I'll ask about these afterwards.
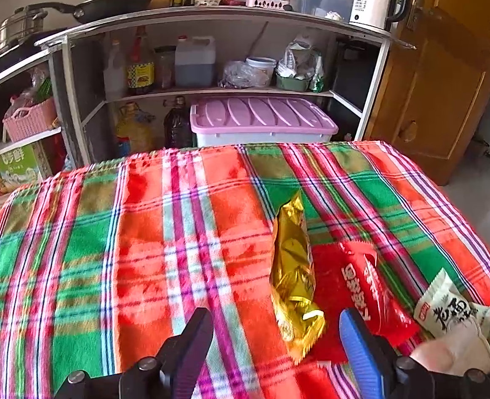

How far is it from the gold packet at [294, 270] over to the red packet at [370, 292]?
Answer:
About 58 mm.
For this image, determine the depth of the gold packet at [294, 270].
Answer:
Somewhere near 153 mm.
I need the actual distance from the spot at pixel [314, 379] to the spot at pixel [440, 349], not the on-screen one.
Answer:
It comes to 78 mm.
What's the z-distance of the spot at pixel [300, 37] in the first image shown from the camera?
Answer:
About 825 mm.
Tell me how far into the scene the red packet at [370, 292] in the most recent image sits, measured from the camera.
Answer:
Approximately 154 mm.
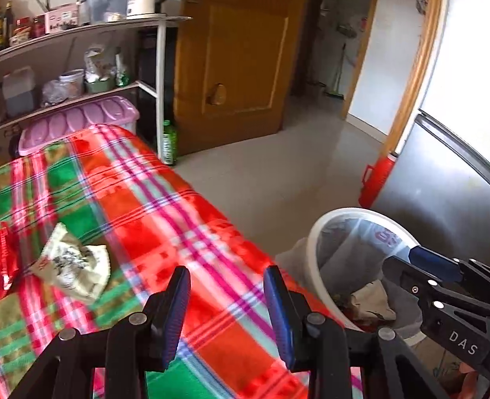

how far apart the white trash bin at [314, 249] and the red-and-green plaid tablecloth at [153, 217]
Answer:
About 203 mm apart.
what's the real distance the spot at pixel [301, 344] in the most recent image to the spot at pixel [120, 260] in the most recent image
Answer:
Roughly 178 mm in a straight line.
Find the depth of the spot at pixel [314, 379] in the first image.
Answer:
I'd say 117 mm.
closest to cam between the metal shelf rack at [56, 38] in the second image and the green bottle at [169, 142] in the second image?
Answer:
The metal shelf rack, I think.
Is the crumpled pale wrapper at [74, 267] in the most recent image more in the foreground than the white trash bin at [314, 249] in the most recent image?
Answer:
Yes.
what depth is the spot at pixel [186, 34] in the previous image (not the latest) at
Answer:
It's 916 mm away.
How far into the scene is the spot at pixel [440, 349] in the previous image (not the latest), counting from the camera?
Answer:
That's 96 mm.
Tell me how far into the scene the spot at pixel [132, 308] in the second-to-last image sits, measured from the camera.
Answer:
About 149 mm.
